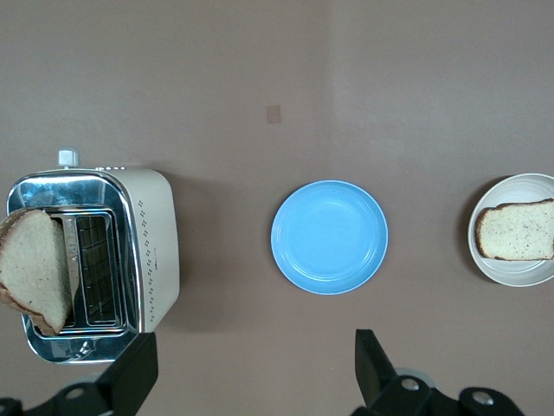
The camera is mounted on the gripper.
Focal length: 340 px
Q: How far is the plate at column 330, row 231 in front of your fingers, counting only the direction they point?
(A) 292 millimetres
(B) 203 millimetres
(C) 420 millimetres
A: C
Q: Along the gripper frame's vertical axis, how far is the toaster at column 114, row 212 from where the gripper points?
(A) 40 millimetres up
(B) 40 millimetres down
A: A
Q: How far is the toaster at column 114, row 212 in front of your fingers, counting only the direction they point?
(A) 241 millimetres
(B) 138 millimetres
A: A
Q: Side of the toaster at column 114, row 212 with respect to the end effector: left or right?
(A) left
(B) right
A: A
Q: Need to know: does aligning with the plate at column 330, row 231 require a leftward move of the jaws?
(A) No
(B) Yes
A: A
